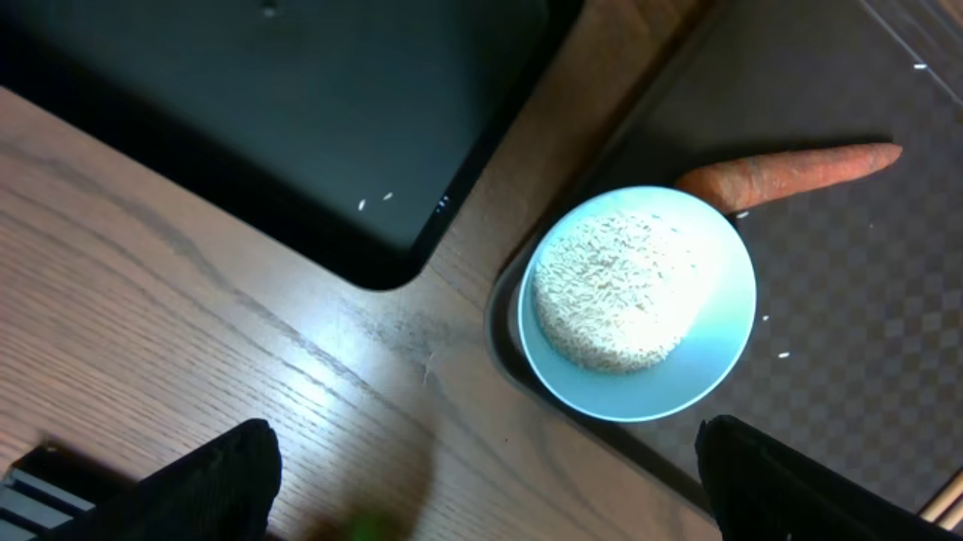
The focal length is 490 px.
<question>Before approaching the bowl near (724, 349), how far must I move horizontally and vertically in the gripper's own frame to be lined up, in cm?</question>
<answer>right by 12.5 cm, then down by 7.6 cm</answer>
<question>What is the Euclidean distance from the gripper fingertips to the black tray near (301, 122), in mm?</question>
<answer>approx. 221 mm</answer>
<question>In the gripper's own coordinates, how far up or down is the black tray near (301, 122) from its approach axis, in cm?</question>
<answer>up by 2.9 cm</answer>
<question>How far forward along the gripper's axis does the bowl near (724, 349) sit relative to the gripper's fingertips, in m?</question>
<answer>approx. 0.140 m</answer>
